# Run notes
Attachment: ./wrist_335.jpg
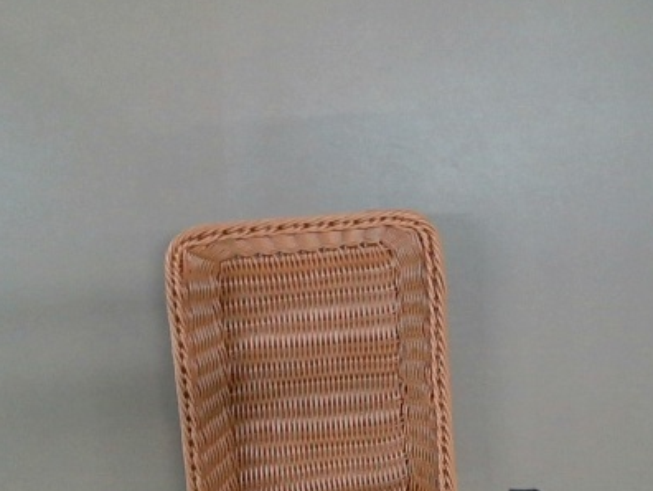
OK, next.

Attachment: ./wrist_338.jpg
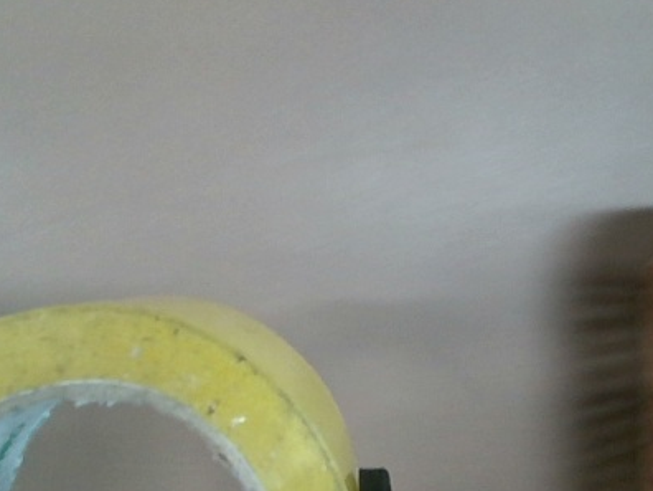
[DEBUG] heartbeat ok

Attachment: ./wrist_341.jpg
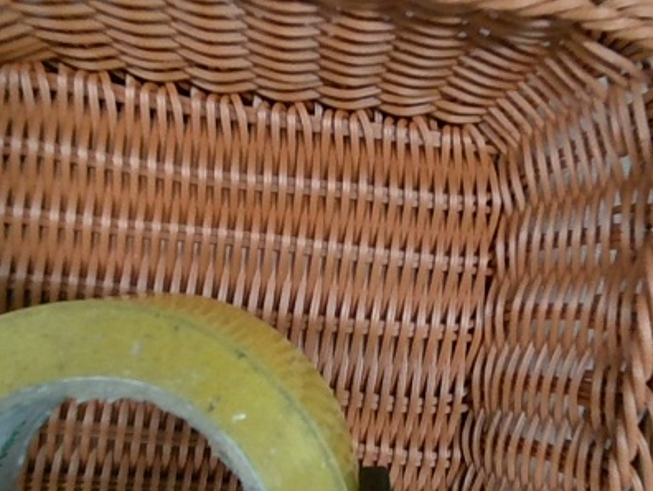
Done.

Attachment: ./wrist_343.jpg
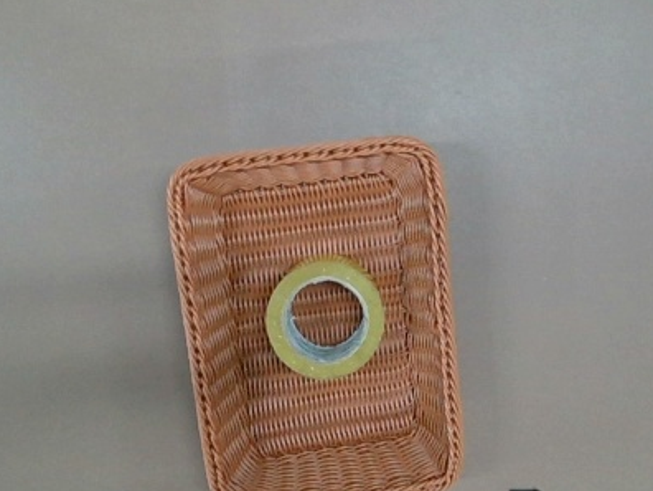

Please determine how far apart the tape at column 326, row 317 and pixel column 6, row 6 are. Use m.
~0.421m
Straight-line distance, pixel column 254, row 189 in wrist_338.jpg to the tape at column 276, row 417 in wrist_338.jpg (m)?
~0.169m
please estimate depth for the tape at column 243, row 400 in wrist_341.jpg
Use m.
~0.117m
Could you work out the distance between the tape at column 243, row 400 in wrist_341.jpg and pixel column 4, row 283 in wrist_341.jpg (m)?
~0.131m
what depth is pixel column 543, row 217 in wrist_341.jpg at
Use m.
~0.202m
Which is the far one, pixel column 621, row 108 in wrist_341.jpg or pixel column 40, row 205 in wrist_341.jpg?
pixel column 40, row 205 in wrist_341.jpg
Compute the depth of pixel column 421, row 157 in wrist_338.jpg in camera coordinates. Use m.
~0.288m
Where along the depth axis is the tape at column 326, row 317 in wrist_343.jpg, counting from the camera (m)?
~0.643m
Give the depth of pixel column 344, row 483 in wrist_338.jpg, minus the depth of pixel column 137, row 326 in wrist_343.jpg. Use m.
-0.530m
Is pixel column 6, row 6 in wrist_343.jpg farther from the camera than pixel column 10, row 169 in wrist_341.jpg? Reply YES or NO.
YES
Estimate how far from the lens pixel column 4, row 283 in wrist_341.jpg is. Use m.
~0.212m
